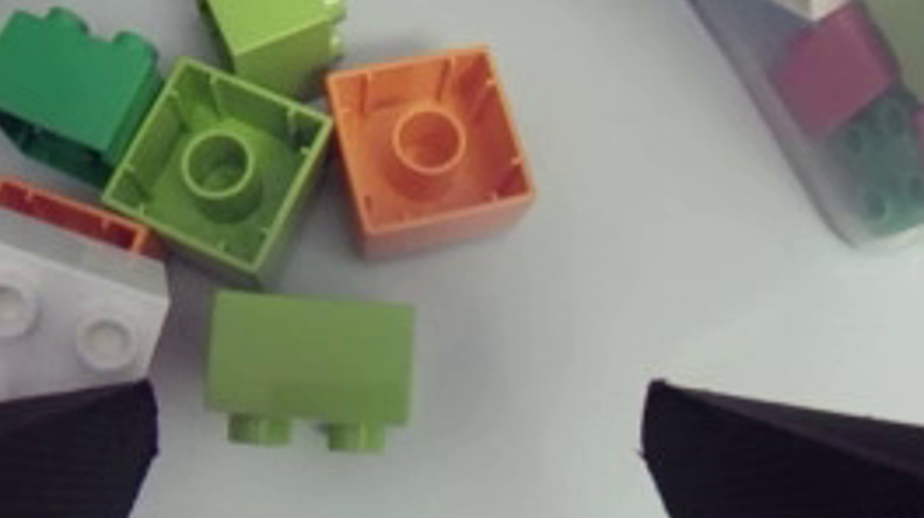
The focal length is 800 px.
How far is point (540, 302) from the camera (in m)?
0.157
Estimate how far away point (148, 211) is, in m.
0.142
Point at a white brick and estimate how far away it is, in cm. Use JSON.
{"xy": [54, 323], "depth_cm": 10.7}
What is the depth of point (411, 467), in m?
0.145
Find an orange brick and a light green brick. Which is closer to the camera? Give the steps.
Orange brick: at (439, 145), depth ≈ 14.8 cm
Light green brick: at (309, 365), depth ≈ 11.9 cm
Compare the depths: 11.9 < 14.8
Closer to the camera: light green brick
